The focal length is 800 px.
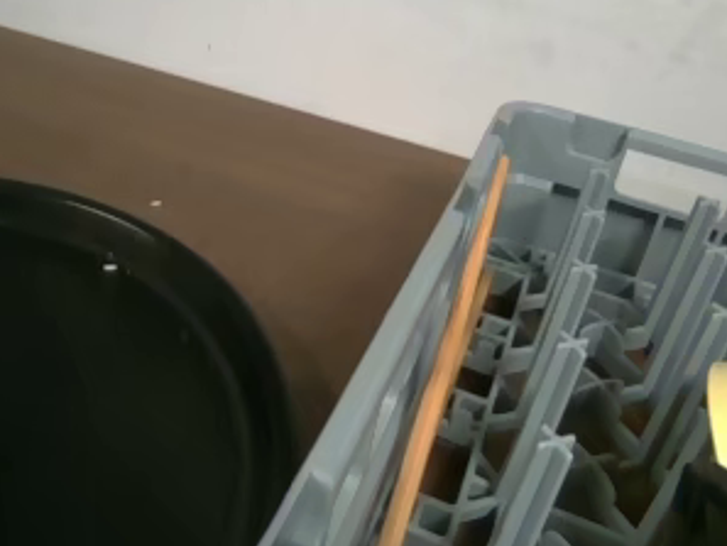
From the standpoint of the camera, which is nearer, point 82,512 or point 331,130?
point 82,512

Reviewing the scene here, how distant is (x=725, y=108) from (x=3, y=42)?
58.9 cm

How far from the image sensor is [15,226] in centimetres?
42.5

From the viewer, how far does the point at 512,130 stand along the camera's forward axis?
454 millimetres

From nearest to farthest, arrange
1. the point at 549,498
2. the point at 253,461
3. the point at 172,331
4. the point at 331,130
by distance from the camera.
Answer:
1. the point at 549,498
2. the point at 253,461
3. the point at 172,331
4. the point at 331,130

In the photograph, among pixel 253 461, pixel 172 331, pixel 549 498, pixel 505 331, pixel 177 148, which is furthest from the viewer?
pixel 177 148

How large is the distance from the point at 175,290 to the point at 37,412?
9.9 cm

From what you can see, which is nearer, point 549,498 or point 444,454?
point 549,498

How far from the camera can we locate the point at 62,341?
0.363 metres

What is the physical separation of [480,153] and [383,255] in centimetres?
12.4

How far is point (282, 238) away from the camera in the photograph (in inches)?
19.15

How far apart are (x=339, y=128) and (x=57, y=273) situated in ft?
0.990

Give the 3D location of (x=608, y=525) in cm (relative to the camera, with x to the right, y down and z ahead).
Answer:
(9.3, 9.6, 32.4)

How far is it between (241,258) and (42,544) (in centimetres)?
21.4

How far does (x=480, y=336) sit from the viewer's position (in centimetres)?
41.1

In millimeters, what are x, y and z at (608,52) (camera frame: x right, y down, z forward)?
(173, -158, 573)

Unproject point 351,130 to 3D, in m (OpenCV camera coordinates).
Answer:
(-0.011, -0.116, 0.643)

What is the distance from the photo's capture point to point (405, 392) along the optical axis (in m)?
0.277

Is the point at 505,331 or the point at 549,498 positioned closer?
the point at 549,498

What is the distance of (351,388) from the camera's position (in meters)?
0.227

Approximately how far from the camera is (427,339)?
0.964 ft

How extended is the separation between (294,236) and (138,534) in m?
0.238

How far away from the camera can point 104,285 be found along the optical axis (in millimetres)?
403
